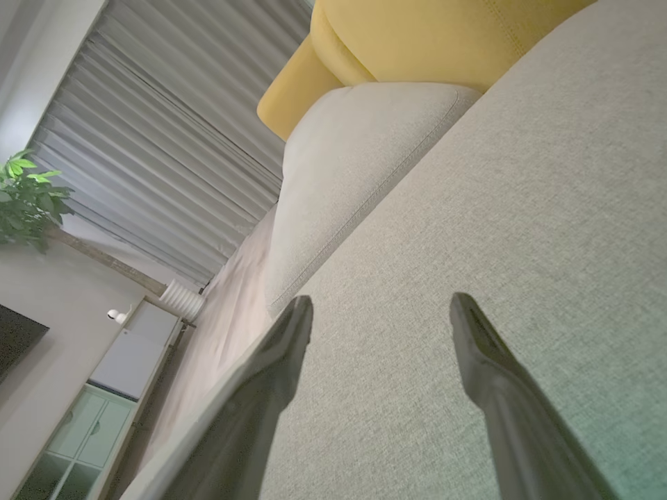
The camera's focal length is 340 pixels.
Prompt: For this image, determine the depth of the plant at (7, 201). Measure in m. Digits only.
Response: 2.772

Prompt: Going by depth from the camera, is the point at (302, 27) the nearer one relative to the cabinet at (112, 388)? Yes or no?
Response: no

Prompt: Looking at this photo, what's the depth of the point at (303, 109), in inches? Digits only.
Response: 108.3

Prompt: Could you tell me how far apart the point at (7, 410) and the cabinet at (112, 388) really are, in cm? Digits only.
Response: 54.7

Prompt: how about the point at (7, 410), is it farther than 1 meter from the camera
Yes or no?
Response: yes

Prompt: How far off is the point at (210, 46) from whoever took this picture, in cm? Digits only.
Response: 328.0

